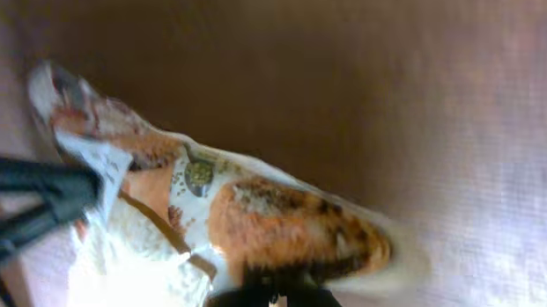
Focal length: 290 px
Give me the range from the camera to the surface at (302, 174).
roughly 9.2 cm
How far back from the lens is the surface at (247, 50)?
roughly 8.8 cm
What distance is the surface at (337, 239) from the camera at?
roughly 8.7 cm
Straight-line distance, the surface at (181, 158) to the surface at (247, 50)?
roughly 4.6 cm
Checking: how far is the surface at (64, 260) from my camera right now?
roughly 15.7 cm
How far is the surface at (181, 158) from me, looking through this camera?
roughly 10.5 cm
